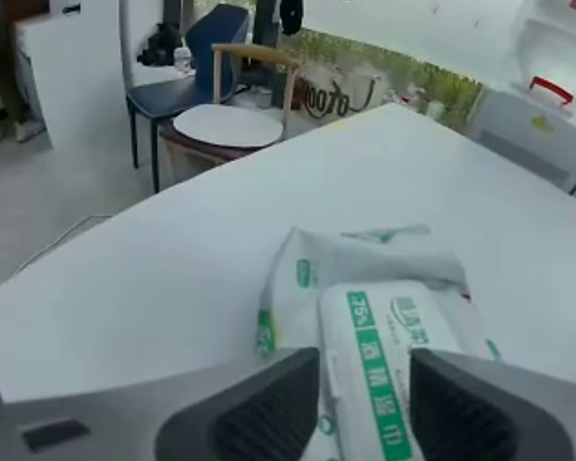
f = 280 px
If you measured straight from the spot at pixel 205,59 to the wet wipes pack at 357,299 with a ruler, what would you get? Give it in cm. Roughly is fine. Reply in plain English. Around 141 centimetres, point to point.
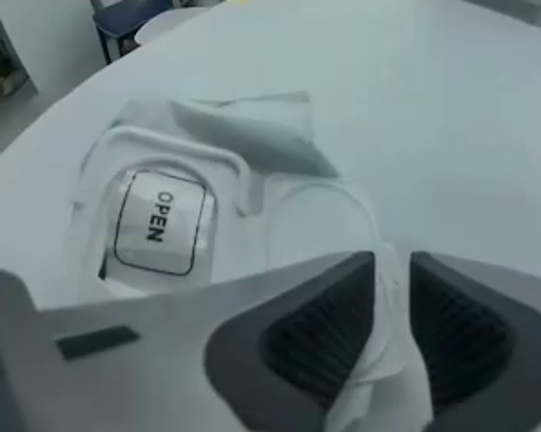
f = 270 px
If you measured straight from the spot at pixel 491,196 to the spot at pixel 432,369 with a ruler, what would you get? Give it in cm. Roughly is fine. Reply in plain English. Around 11 centimetres, point to point.
